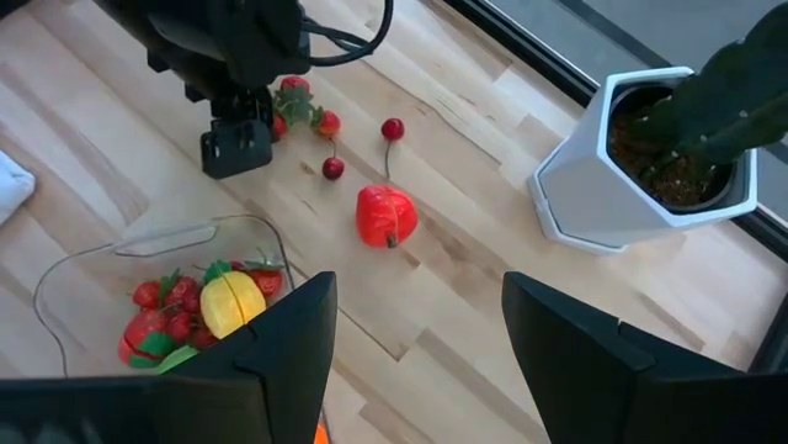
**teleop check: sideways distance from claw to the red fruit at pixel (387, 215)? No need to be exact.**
Left 16 mm

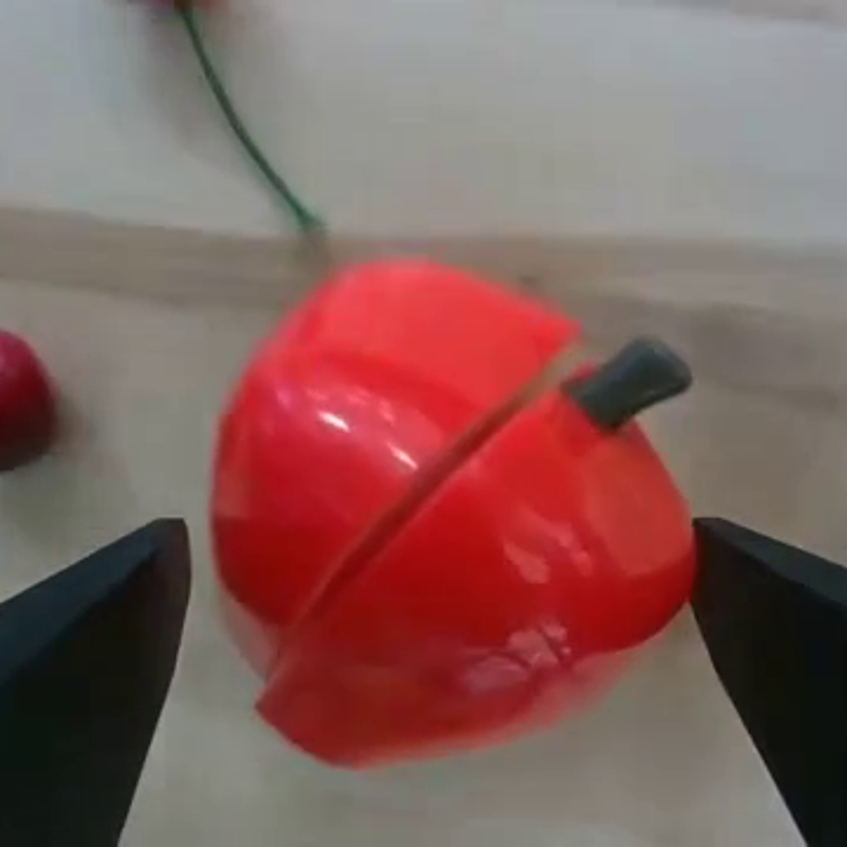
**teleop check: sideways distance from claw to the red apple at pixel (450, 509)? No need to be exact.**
Left 4 mm

